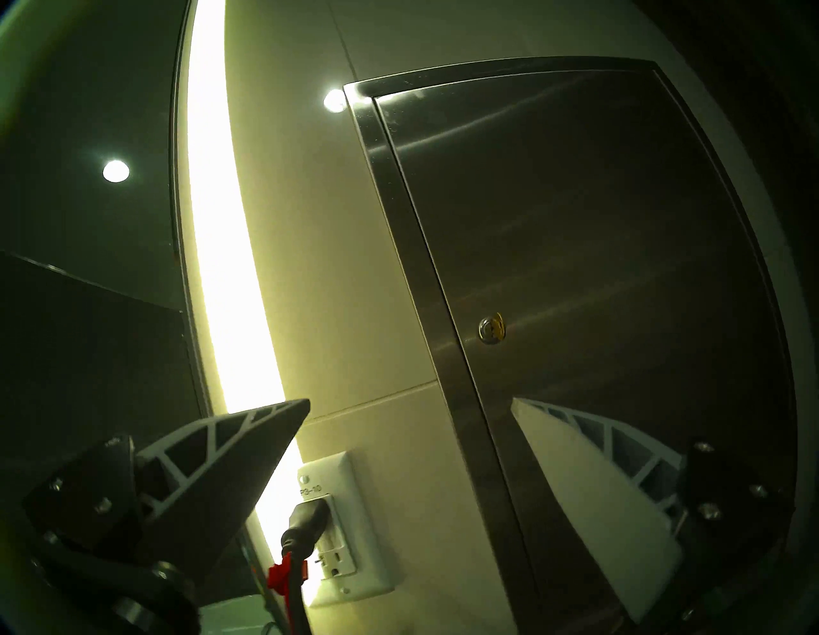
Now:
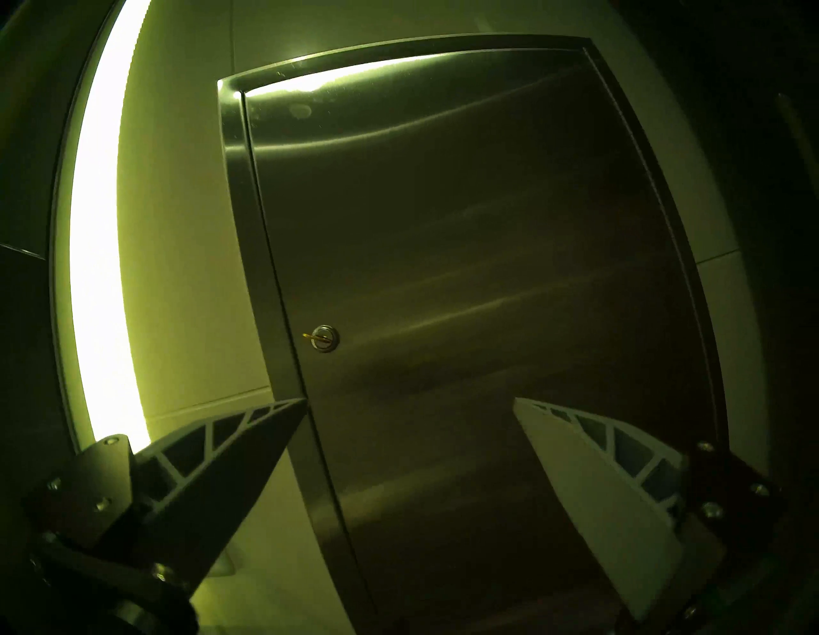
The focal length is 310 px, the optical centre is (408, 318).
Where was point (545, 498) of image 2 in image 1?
[559, 535]
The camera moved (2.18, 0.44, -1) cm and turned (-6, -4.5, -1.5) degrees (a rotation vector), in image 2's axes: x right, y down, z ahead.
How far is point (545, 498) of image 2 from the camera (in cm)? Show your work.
Match in image 1: (559, 535)
Lens distortion: too large to triangulate
Estimated depth ≈ 24.8 cm
